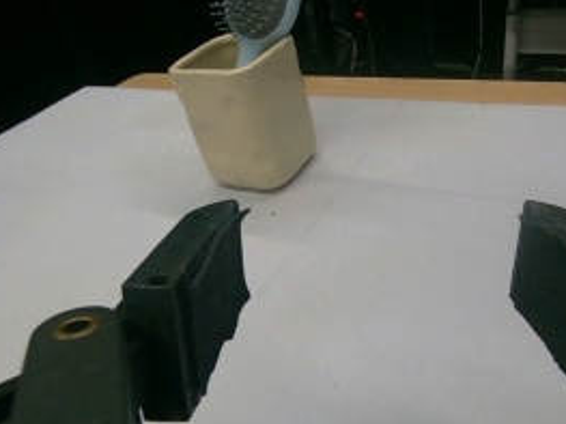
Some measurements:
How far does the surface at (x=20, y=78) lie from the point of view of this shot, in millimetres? about 1257 millimetres
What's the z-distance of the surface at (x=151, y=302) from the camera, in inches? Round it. about 3 inches
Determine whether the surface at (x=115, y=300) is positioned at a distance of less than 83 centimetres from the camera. yes
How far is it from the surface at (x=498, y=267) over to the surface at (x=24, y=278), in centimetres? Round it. about 35 centimetres
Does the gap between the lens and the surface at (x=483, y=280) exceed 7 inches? yes
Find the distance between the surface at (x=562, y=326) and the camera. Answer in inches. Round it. about 3 inches
